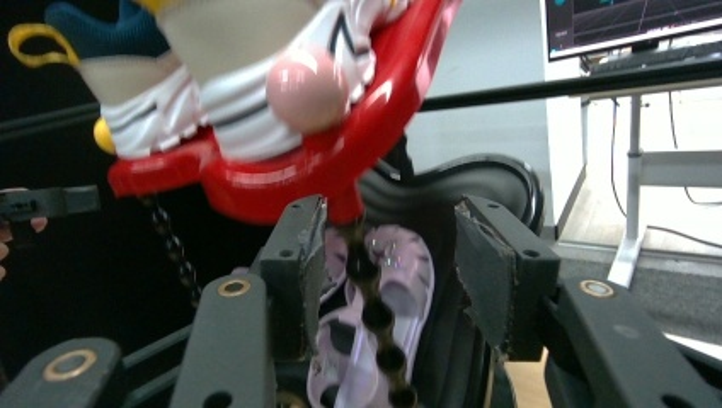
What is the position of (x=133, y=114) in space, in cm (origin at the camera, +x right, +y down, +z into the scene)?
(-15.3, -6.1, 24.9)

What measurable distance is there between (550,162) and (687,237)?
61.1 cm

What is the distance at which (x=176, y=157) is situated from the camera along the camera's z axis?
0.793 ft

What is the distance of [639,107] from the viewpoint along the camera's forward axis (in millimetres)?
1309

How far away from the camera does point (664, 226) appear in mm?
1583

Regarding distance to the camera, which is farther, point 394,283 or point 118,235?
point 118,235

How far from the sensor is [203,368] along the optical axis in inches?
2.03

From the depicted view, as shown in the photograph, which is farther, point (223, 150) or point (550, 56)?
point (550, 56)

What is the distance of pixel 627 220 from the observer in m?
1.51

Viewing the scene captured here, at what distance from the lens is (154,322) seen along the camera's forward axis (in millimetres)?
1178

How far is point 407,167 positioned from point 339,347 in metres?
0.22

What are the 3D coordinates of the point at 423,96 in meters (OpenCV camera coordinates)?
(0.029, -0.049, 0.168)

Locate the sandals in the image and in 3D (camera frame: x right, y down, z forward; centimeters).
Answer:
(401, 281), at (3.2, 5.9, 28.6)

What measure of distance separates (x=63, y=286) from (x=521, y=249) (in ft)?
4.17

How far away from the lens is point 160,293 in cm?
119.0

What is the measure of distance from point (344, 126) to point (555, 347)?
106mm

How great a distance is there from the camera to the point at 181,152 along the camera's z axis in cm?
24.1

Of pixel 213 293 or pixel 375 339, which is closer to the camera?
pixel 213 293
